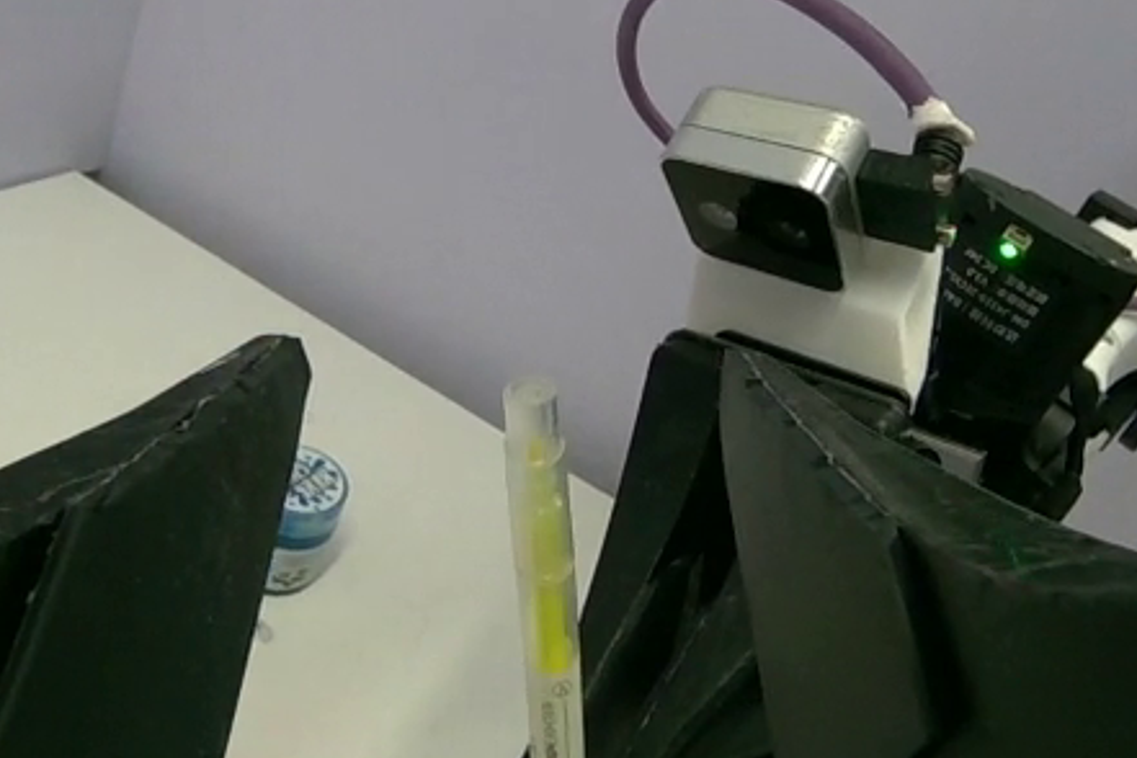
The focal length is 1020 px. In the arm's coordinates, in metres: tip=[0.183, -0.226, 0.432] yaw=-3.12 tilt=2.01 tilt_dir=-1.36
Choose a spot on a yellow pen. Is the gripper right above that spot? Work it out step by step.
Yellow pen: at (560, 694)
Where the gripper would land: below the picture
Offset right in the picture ≈ 0.031 m
Offset up in the picture ≈ -0.004 m
Picture right, in the arm's axes = (cos(yaw), sin(yaw)) = (cos(-3.12), sin(-3.12)) = (-1.000, -0.022)
Picture up, in the arm's axes = (-sin(yaw), cos(yaw)) = (0.022, -1.000)
Move = offset right * picture right + offset up * picture up = 0.031 * (-1.000, -0.022) + (-0.004) * (0.022, -1.000) = (-0.031, 0.003) m
Goal = tip + move = (0.183, -0.226) + (-0.031, 0.003) = (0.152, -0.223) m
Length of the move = sqrt((-0.031)^2 + 0.003^2) = 0.031 m
Lined up (within 0.02 m)? 0.031 >= 0.02, so no
